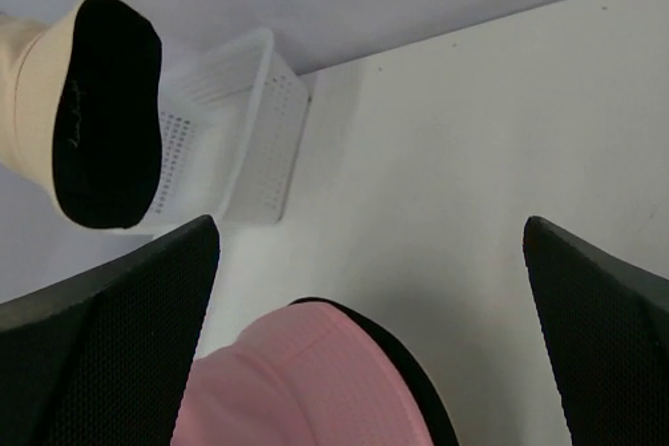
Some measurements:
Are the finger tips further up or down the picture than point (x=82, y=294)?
Up

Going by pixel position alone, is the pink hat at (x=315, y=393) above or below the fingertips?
Below

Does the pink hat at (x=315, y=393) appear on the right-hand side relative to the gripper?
Nope

